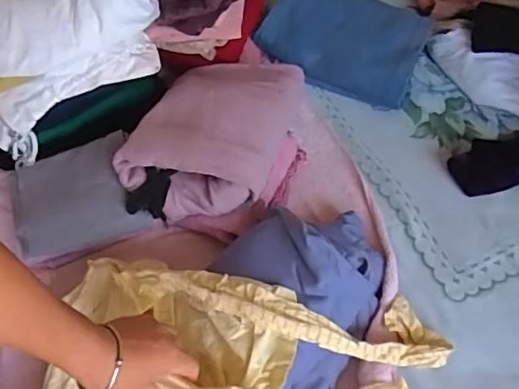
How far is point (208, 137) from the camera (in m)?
0.711
